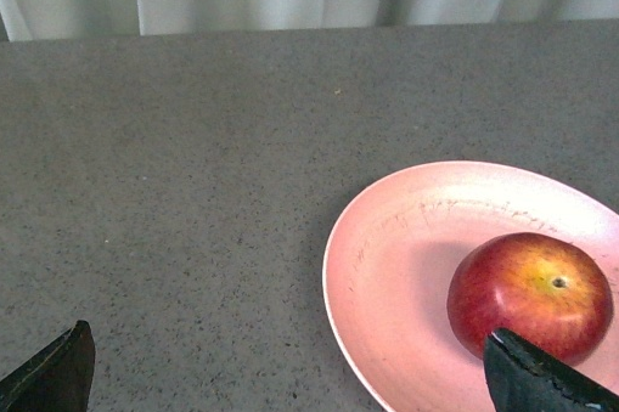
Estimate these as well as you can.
> Taking rightward in the camera view as positive, is the sideways position of the apple minus that of the gripper negative or positive?
Positive
> Swiping the apple toward the gripper: left or right, from the camera's view?
Left
